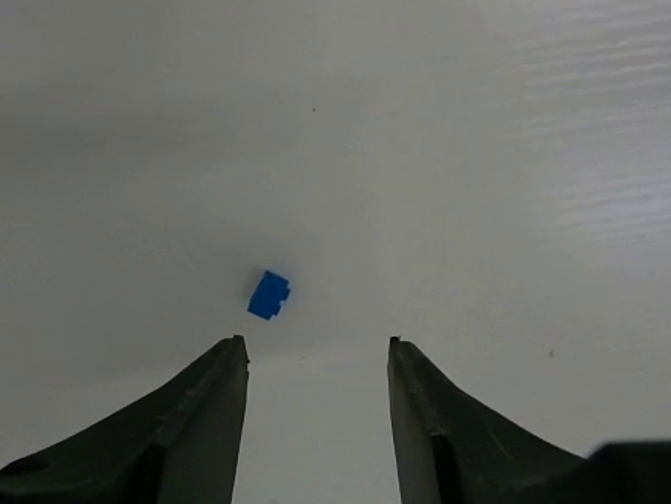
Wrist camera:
Let me know whether the surface at [108, 349] is farther from the camera than 16 cm. (yes/no)
Yes
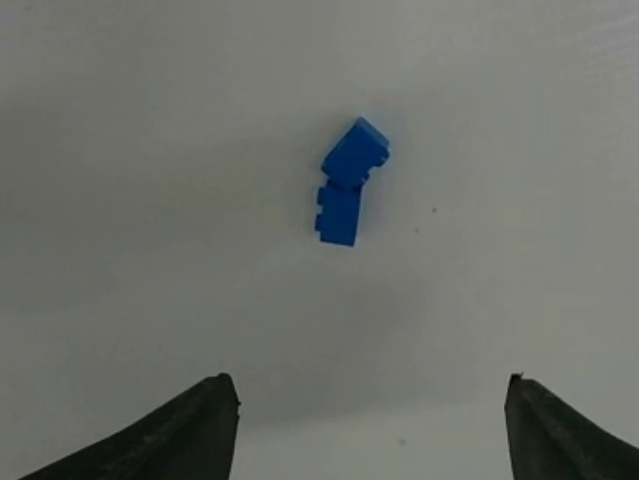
Let me know whether the surface at [610, 39] is farther from the camera than 30 cm. (yes/no)
No
